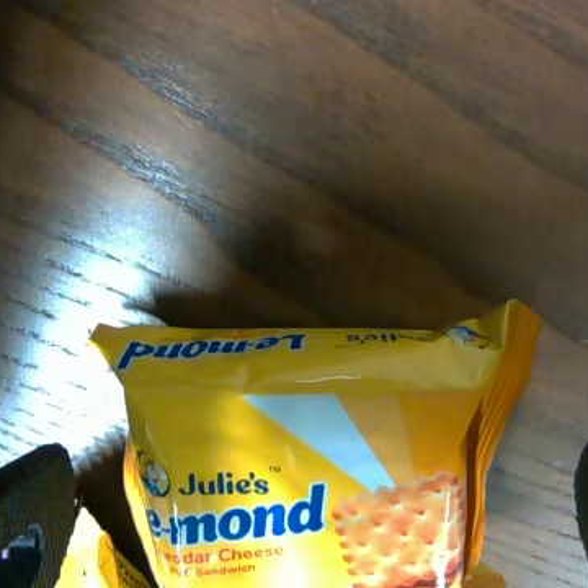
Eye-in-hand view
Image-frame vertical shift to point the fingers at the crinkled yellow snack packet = Up
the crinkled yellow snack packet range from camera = 9 cm
